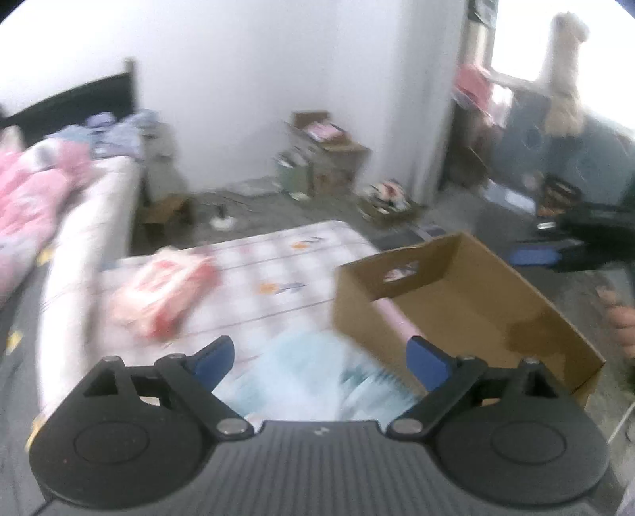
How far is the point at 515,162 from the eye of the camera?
1.839 m

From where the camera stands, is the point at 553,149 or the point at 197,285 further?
the point at 553,149

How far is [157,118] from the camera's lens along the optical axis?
139.2 centimetres

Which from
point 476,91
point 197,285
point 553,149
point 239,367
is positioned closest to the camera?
point 239,367

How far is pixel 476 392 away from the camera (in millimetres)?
76

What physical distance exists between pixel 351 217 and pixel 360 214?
0.069 m

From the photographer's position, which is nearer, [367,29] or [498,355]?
[498,355]

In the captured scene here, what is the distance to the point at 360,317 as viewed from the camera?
0.365m

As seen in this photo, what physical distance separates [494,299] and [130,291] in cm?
63.2

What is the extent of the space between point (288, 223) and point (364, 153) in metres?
0.624

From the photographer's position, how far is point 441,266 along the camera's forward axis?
20.94 inches

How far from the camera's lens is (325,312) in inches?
18.98

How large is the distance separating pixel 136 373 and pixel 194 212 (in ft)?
5.593

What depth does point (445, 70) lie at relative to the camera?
3.939 ft

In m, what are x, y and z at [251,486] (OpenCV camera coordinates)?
(-0.012, 0.038, 0.040)

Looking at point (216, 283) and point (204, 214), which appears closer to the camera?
point (216, 283)

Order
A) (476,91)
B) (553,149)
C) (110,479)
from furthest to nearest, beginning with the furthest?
(476,91) → (553,149) → (110,479)

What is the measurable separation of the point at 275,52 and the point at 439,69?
0.977 metres

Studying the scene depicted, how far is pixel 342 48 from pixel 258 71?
545mm

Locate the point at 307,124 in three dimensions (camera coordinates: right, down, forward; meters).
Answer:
(-0.079, -0.971, 1.800)

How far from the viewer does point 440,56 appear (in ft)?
3.840

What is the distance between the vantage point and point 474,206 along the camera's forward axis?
6.384 feet

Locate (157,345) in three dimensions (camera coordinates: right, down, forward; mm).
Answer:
(-252, 117, 401)
